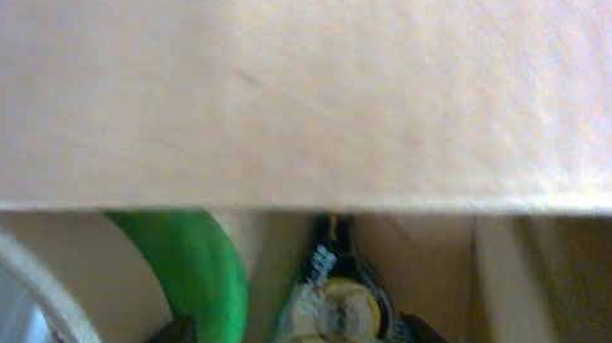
- How far up or down in the gripper frame must the TCP shift to be aligned with the white tape roll in centimetres?
- A correction of 2.7 cm up.
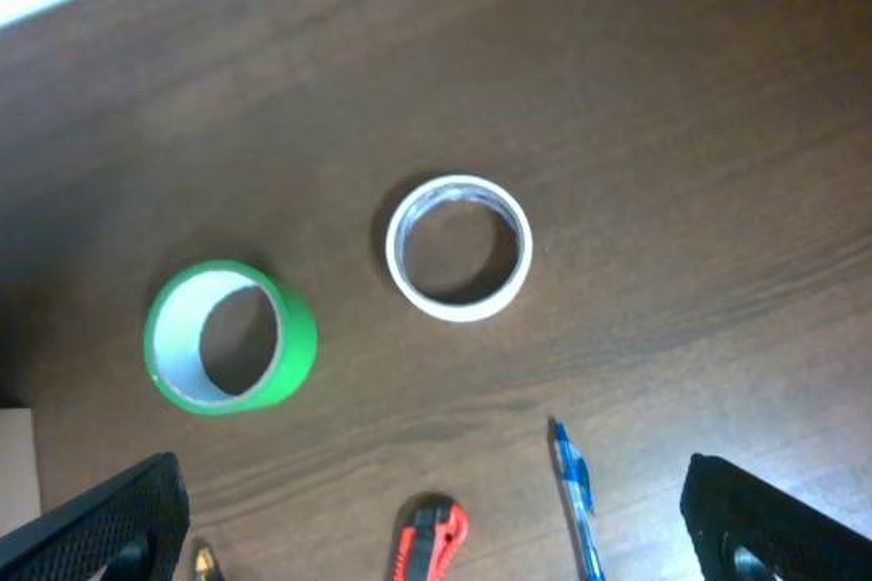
- How far up or down in the gripper frame must the TCP shift to be aligned with the red box cutter in centimetres?
- A correction of 19.0 cm down.
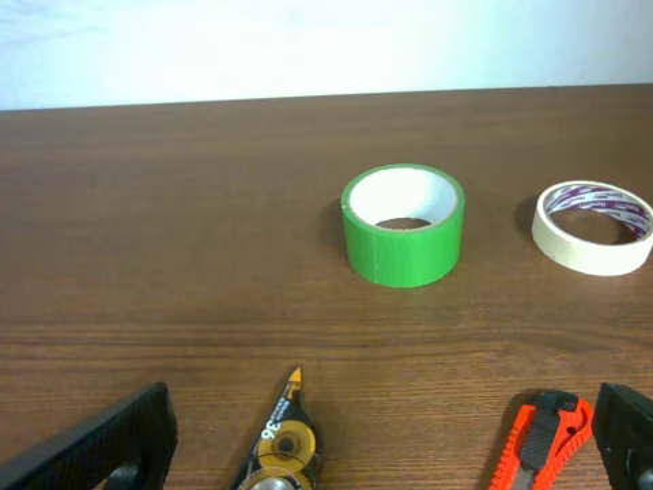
- How far up or down in the gripper frame must the TCP shift to be aligned with the red box cutter in centimetres?
- A correction of 11.1 cm down.
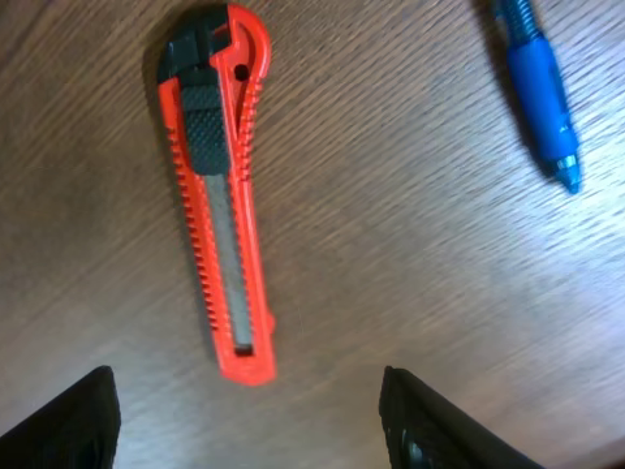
- How far up or down in the gripper frame must the TCP shift to be aligned with the blue pen in centimetres?
- A correction of 6.5 cm up.
